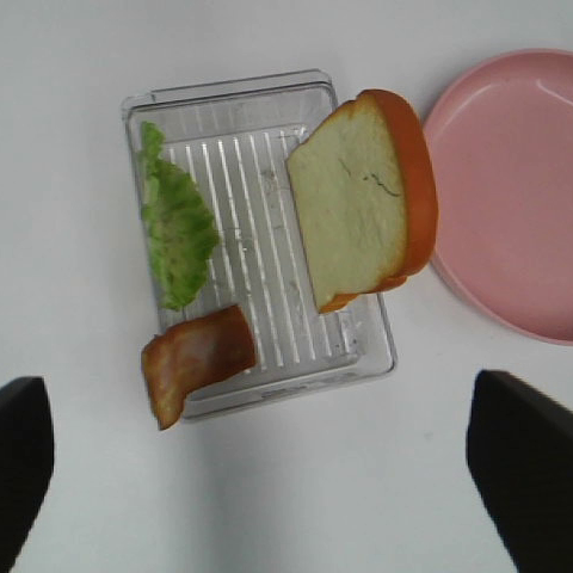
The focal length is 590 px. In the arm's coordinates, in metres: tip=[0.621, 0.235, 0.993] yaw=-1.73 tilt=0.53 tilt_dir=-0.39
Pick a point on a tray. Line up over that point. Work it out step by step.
Tray: pixel (230, 131)
Where the gripper would land: (194, 370)
Gap right in the image ≈ 0.020 m
Gap up in the image ≈ 0.164 m
Image right, in the arm's axes = (cos(yaw), sin(yaw)) = (cos(-1.73), sin(-1.73)) = (-0.159, -0.987)
Image up, in the arm's axes = (-sin(yaw), cos(yaw)) = (0.987, -0.159)
Move = gap right × image right + gap up × image up = 0.020 × (-0.159, -0.987) + 0.164 × (0.987, -0.159) = (0.159, -0.046) m
Goal = tip + move = (0.621, 0.235) + (0.159, -0.046) = (0.780, 0.189) m
Distance to move = √(0.159² + (-0.046)²) = 0.166 m
Already lined up (within 0.02 m)? 0.166 ≥ 0.02, so no
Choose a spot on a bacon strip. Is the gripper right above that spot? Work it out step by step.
Bacon strip: pixel (202, 351)
Where the gripper would land: (194, 370)
Gap right in the image ≈ 0.004 m
Gap up in the image ≈ 0.013 m
Image right, in the arm's axes = (cos(yaw), sin(yaw)) = (cos(-1.73), sin(-1.73)) = (-0.159, -0.987)
Image up, in the arm's axes = (-sin(yaw), cos(yaw)) = (0.987, -0.159)
Move = gap right × image right + gap up × image up = 0.004 × (-0.159, -0.987) + 0.013 × (0.987, -0.159) = (0.012, -0.006) m
Goal = tip + move = (0.621, 0.235) + (0.012, -0.006) = (0.633, 0.229) m
Distance to move = √(0.012² + (-0.006)²) = 0.013 m
Lined up (within 0.02 m)? 0.013 < 0.02, so yes
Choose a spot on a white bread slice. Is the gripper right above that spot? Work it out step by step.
White bread slice: pixel (361, 172)
Where the gripper would land: (194, 370)
Gap right in the image ≈ 0.078 m
Gap up in the image ≈ 0.107 m
Image right, in the arm's axes = (cos(yaw), sin(yaw)) = (cos(-1.73), sin(-1.73)) = (-0.159, -0.987)
Image up, in the arm's axes = (-sin(yaw), cos(yaw)) = (0.987, -0.159)
Move = gap right × image right + gap up × image up = 0.078 × (-0.159, -0.987) + 0.107 × (0.987, -0.159) = (0.093, -0.094) m
Goal = tip + move = (0.621, 0.235) + (0.093, -0.094) = (0.714, 0.141) m
Distance to move = √(0.093² + (-0.094)²) = 0.132 m
Lined up (within 0.02 m)? 0.132 ≥ 0.02, so no
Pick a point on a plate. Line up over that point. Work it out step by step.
Plate: pixel (536, 137)
Where the gripper would land: (194, 370)
Gap right in the image ≈ 0.245 m
Gap up in the image ≈ 0.172 m
Image right, in the arm's axes = (cos(yaw), sin(yaw)) = (cos(-1.73), sin(-1.73)) = (-0.159, -0.987)
Image up, in the arm's axes = (-sin(yaw), cos(yaw)) = (0.987, -0.159)
Move = gap right × image right + gap up × image up = 0.245 × (-0.159, -0.987) + 0.172 × (0.987, -0.159) = (0.131, -0.269) m
Goal = tip + move = (0.621, 0.235) + (0.131, -0.269) = (0.752, -0.034) m
Distance to move = √(0.131² + (-0.269)²) = 0.299 m
Already lined up (within 0.02 m)? 0.299 ≥ 0.02, so no
